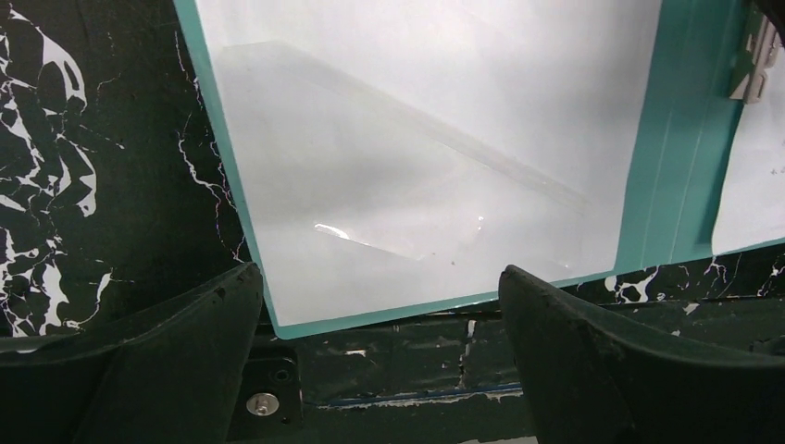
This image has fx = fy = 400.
- measured fingertip distance to the metal clip lever: 0.233 m
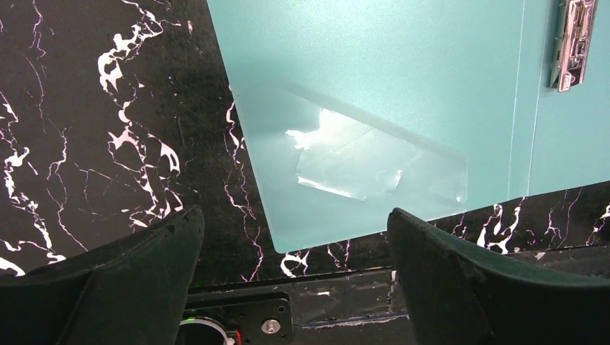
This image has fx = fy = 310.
- measured fingertip distance to the metal clip lever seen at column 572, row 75: 0.268 m
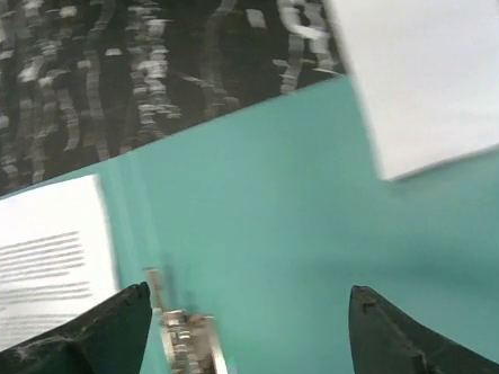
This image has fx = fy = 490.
- measured fingertip distance to the sheet seen at column 493, row 47: 0.145 m
